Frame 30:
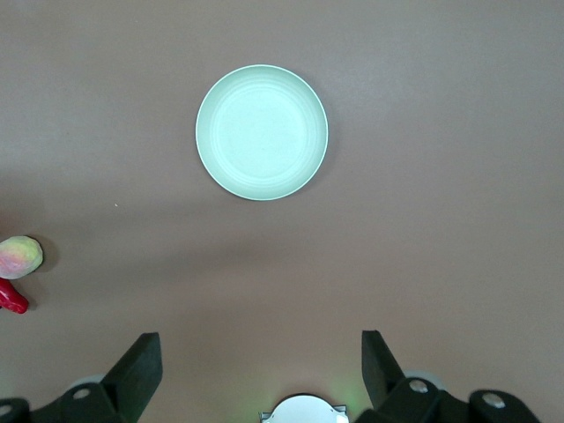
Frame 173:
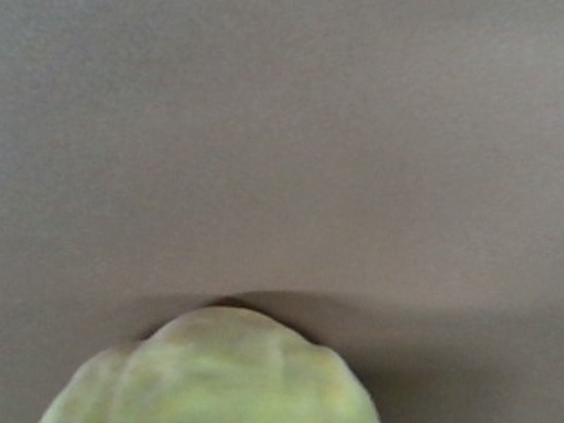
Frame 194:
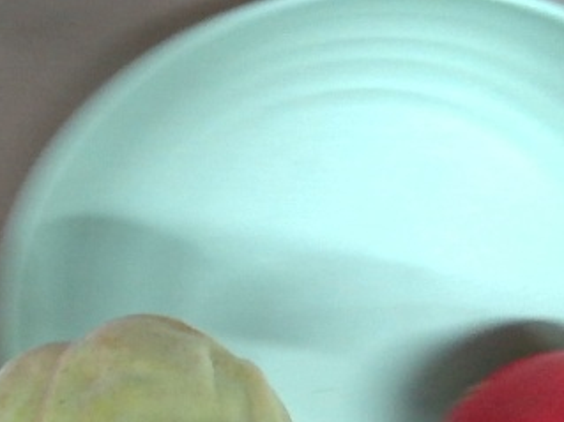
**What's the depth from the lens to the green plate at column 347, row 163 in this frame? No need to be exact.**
21 cm

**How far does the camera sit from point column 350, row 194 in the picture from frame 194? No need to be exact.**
21 cm

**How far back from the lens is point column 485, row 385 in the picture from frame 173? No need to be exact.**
17 cm

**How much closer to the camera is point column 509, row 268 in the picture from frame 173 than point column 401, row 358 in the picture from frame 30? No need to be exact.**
53 cm

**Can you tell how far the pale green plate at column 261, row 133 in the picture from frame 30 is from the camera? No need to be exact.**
60 cm

